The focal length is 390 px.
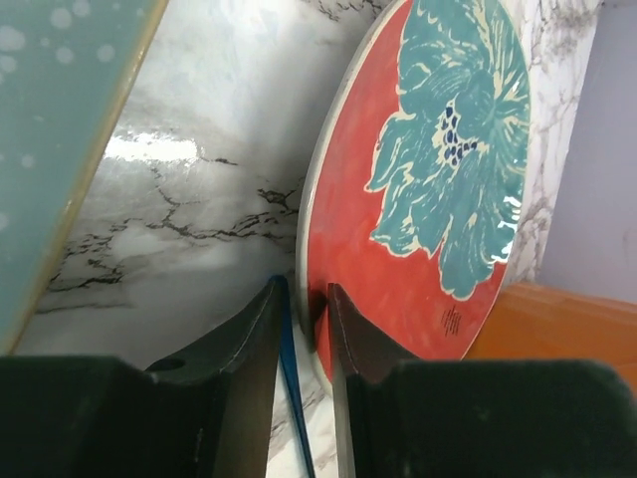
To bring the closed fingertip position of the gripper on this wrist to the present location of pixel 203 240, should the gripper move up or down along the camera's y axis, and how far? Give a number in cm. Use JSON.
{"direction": "up", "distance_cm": 2.0}

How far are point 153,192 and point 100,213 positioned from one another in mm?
16

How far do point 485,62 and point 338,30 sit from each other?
0.324ft

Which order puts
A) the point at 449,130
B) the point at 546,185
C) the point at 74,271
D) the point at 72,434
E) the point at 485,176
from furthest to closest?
the point at 546,185
the point at 485,176
the point at 449,130
the point at 74,271
the point at 72,434

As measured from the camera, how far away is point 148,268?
0.386ft

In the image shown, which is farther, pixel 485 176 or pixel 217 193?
pixel 485 176

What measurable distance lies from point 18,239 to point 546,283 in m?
0.550

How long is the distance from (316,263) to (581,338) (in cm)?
19.8

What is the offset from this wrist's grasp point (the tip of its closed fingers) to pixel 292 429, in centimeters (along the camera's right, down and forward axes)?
(-0.8, 7.1, 3.9)

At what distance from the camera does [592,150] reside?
1.521 feet

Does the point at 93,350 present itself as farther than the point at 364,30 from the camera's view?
No

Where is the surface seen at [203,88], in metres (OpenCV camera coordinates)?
(-0.035, -0.047, 0.117)

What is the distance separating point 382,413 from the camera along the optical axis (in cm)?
3.7

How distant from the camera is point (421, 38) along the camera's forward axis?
6.32 inches

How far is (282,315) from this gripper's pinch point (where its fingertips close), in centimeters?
1.2

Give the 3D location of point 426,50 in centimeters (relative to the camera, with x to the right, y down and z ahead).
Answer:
(4.5, -8.4, 16.7)

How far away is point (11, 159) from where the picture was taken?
6.2 cm

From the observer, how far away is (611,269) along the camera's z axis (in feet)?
1.508

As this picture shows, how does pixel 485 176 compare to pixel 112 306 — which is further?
pixel 485 176

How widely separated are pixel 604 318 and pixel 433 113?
0.583 feet

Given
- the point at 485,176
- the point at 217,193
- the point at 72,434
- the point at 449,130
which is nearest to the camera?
the point at 72,434

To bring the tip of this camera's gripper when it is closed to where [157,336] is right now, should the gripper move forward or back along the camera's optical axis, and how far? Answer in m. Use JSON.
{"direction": "back", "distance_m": 0.024}

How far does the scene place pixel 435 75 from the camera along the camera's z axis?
0.595ft

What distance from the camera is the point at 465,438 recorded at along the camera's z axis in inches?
1.19

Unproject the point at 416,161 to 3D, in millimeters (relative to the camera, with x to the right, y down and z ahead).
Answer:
(47, -41, 193)

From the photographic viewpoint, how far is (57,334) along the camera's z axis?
10.3 centimetres

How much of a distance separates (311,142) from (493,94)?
134 millimetres
